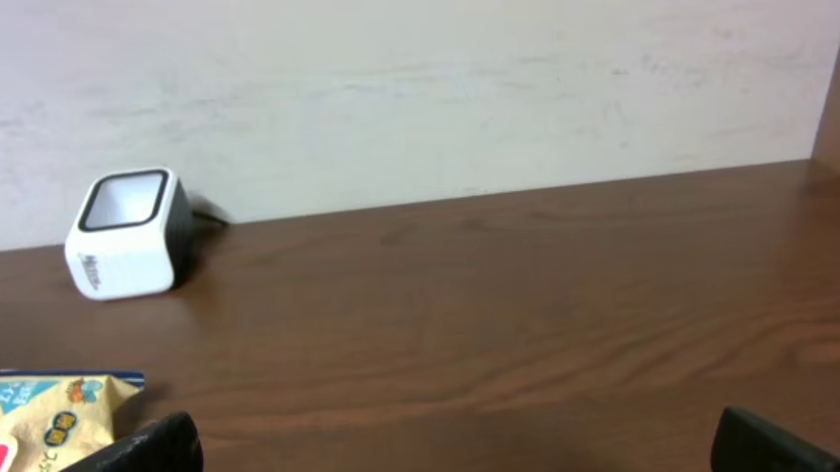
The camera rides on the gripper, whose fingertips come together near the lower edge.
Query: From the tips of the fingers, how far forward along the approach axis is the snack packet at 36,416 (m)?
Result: The snack packet at 36,416: 0.150 m.
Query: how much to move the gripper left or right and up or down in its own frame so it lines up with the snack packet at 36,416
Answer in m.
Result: Move the gripper 0.235 m left and 0.117 m down.
